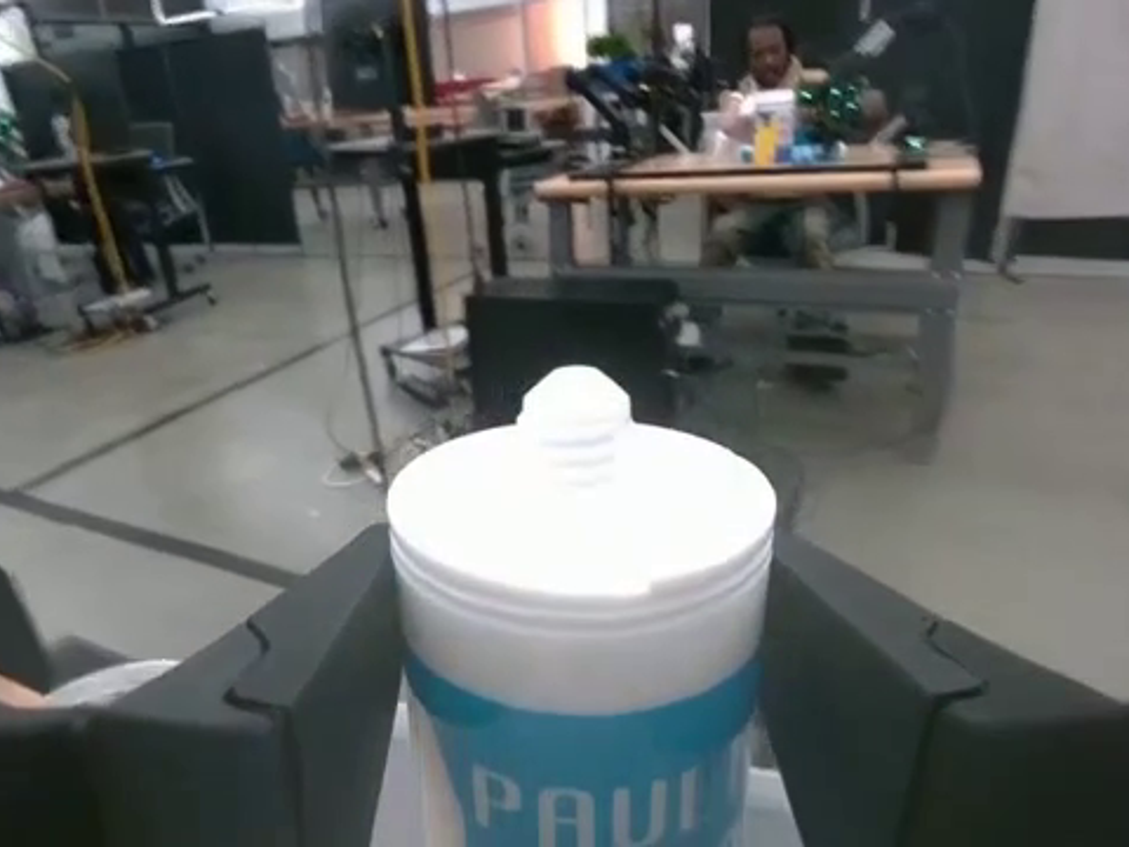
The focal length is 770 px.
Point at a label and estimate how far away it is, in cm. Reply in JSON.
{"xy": [565, 779], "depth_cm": 8.3}
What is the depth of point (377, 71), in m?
2.544
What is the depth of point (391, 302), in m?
4.270
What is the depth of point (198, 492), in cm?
251.4
